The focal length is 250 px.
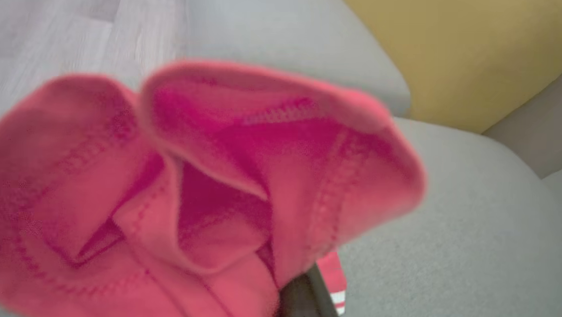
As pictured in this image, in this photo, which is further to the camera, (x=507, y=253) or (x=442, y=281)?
(x=507, y=253)

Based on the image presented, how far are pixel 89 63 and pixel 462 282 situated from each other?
108.3 centimetres

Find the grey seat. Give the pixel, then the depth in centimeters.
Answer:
(471, 259), 37.7 centimeters

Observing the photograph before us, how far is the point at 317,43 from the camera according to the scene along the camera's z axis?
26.48 inches

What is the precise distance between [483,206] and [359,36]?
2.008 feet

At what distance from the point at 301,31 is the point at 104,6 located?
35.88 inches

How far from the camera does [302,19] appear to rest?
73.9 centimetres

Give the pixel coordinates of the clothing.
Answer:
(186, 199)

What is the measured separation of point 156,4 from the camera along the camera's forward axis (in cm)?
116.9

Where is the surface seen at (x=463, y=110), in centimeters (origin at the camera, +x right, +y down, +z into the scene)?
(50.8, -13.2, 71.8)

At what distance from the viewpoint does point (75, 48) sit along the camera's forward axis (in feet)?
2.583

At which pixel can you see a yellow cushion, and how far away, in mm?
[465, 45], 625 mm

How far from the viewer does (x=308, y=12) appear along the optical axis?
828 mm

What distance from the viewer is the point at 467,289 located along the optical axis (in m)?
0.337

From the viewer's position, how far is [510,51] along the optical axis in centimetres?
59.5

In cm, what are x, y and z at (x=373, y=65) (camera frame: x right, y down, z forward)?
(26.8, -26.8, 74.2)

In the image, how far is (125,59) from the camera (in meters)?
0.850

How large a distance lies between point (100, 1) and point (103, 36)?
0.282 metres

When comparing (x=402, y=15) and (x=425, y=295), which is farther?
(x=402, y=15)

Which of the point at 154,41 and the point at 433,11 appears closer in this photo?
the point at 433,11
